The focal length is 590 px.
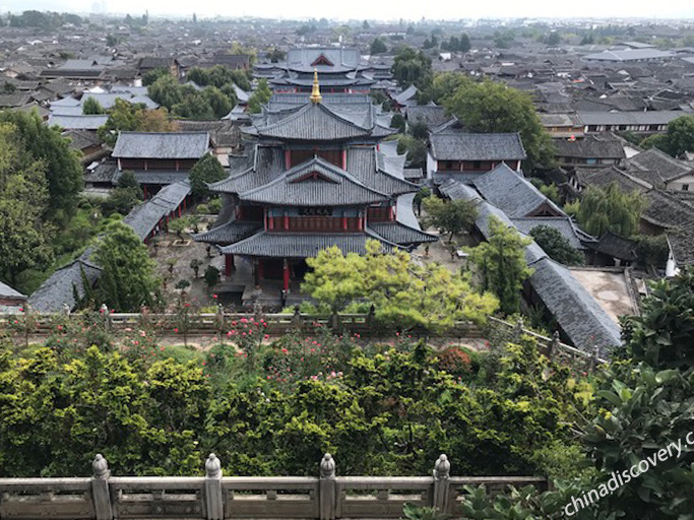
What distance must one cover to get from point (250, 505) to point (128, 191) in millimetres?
37430

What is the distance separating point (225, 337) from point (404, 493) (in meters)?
10.9

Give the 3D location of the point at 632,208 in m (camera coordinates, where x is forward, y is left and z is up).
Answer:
(40.08, -19.16, 3.45)

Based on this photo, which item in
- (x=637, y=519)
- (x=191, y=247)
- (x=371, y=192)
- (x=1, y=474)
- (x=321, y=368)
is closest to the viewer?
(x=637, y=519)

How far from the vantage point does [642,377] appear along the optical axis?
7.56m

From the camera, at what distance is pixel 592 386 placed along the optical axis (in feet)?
49.7

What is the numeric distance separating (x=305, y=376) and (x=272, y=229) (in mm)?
13702

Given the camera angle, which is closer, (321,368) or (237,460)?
(237,460)

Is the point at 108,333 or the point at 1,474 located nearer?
the point at 1,474

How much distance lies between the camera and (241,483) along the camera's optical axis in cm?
1140

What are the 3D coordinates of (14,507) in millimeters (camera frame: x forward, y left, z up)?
(11370, 6474, -4821)

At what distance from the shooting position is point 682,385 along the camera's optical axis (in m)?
7.68

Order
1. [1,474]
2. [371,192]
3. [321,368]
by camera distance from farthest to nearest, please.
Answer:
[371,192] → [321,368] → [1,474]

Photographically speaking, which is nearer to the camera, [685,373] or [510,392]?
[685,373]

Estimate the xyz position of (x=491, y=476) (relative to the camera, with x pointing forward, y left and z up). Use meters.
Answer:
(12.03, -2.92, -4.39)

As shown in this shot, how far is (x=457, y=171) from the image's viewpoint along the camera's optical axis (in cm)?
5203

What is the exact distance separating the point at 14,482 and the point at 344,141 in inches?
882

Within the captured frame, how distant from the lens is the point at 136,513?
11530mm

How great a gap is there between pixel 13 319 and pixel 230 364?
8.52m

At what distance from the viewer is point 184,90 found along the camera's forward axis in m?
73.5

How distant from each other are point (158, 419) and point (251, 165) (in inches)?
926

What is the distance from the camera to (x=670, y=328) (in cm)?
963

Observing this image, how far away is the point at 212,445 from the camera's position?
12286 millimetres
